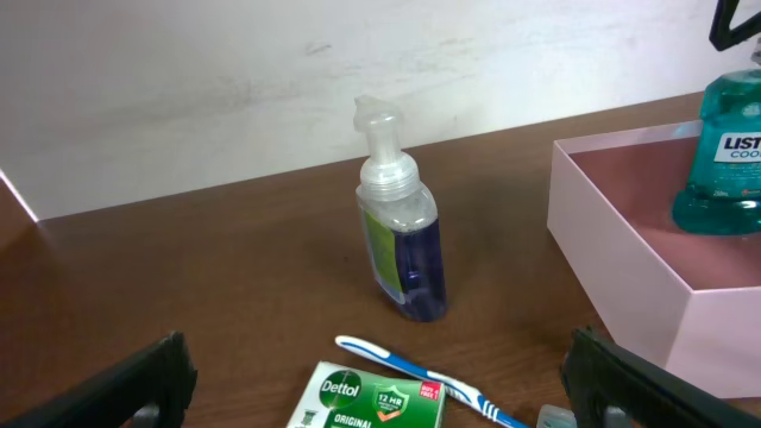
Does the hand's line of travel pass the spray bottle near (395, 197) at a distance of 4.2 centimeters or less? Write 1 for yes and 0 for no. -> 1
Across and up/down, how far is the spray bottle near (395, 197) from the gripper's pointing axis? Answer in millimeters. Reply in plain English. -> Aligning the claw with the spray bottle near (395, 197) in the end effector's frame takes 9 millimeters to the right and 30 millimeters down.
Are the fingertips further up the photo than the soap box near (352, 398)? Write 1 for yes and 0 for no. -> 1.
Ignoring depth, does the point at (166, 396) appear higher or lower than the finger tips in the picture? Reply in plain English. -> The point at (166, 396) is lower in the picture.
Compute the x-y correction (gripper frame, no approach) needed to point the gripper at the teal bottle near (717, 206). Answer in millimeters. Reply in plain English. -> In the gripper frame, pointing the fingers straight at the teal bottle near (717, 206) calls for a shift of 282 millimeters to the right and 62 millimeters down.
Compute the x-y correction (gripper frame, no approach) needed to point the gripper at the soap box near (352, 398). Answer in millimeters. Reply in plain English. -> Aligning the claw with the soap box near (352, 398) in gripper coordinates takes 17 millimeters to the left and 132 millimeters down.
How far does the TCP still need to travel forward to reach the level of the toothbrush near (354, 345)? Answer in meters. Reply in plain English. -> In the pointing direction, the distance still to close between the jaws and the toothbrush near (354, 345) is 0.15 meters.
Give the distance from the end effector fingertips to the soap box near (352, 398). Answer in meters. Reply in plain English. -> Measured from the fingertips, the soap box near (352, 398) is 0.16 meters away.
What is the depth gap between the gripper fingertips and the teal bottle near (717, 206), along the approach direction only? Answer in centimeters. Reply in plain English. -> For the fingertips to be even with the teal bottle near (717, 206), the arm must advance 22 centimeters.
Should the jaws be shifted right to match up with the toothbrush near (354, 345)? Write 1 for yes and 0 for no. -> 0
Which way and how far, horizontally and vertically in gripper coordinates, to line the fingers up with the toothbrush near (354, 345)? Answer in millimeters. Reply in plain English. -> To center the toothbrush near (354, 345) on the tool axis, the gripper moves 20 millimeters to the left and 148 millimeters down.
